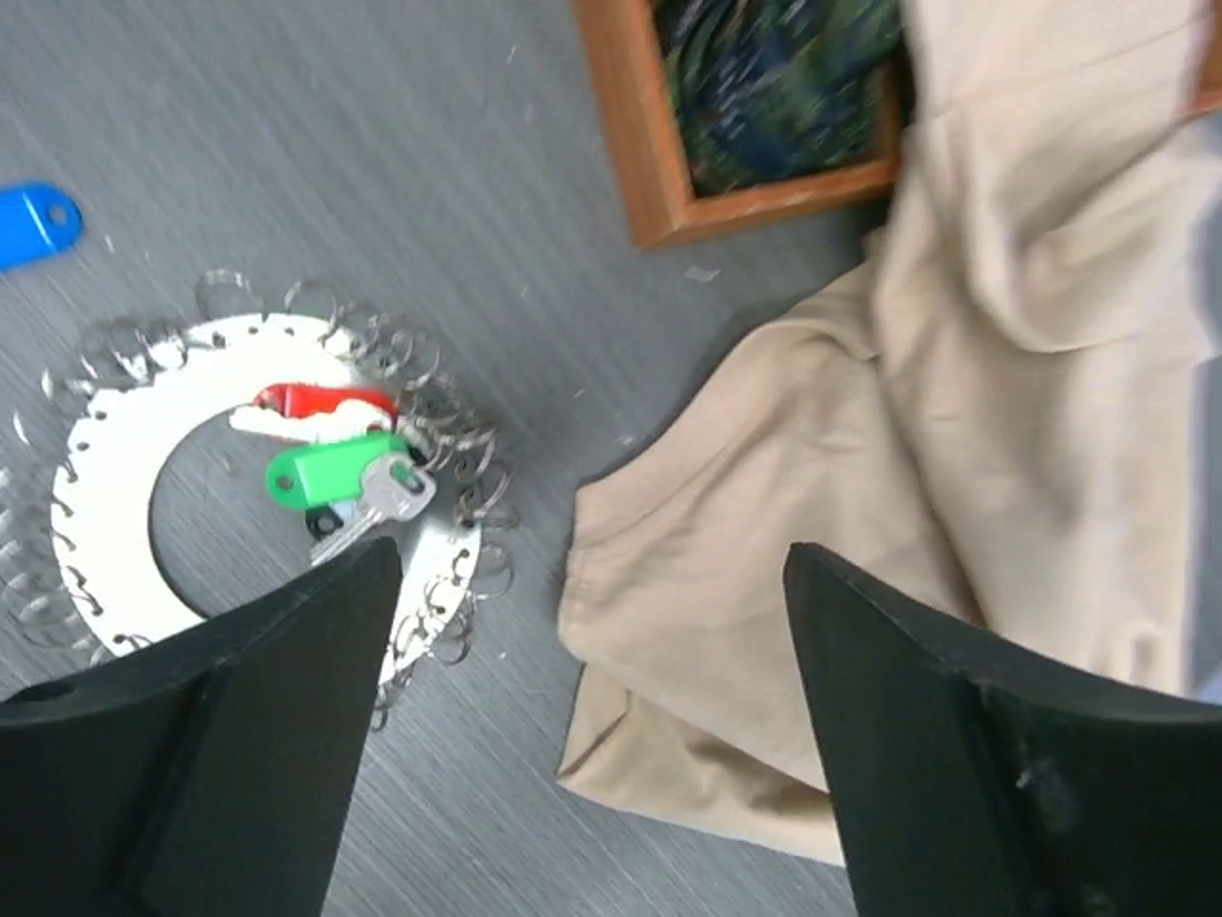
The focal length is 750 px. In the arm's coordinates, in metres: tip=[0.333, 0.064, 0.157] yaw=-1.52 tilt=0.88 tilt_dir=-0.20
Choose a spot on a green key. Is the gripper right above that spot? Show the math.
Green key: pixel (337, 470)
Spot straight below the gripper: (485, 502)
Gap right in the picture ≈ -0.053 m
Gap up in the picture ≈ 0.013 m
Picture right, in the arm's axes = (cos(yaw), sin(yaw)) = (cos(-1.52), sin(-1.52)) = (0.051, -0.999)
Picture up, in the arm's axes = (-sin(yaw), cos(yaw)) = (0.999, 0.051)
Move = gap right · picture right + gap up · picture up = -0.053 · (0.051, -0.999) + 0.013 · (0.999, 0.051) = (0.010, 0.054) m
Goal = tip + move = (0.333, 0.064) + (0.010, 0.054) = (0.343, 0.118) m
Length of the move = √(0.010² + 0.054²) = 0.055 m
Lined up (within 0.02 m)? 0.055 ≥ 0.02, so no
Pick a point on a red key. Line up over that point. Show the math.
Red key: pixel (308, 404)
Spot straight below the gripper: (485, 502)
Gap right in the picture ≈ -0.063 m
Gap up in the picture ≈ 0.036 m
Picture right, in the arm's axes = (cos(yaw), sin(yaw)) = (cos(-1.52), sin(-1.52)) = (0.051, -0.999)
Picture up, in the arm's axes = (-sin(yaw), cos(yaw)) = (0.999, 0.051)
Move = gap right · picture right + gap up · picture up = -0.063 · (0.051, -0.999) + 0.036 · (0.999, 0.051) = (0.033, 0.065) m
Goal = tip + move = (0.333, 0.064) + (0.033, 0.065) = (0.366, 0.129) m
Length of the move = √(0.033² + 0.065²) = 0.073 m
Already lined up (within 0.02 m)? 0.073 ≥ 0.02, so no
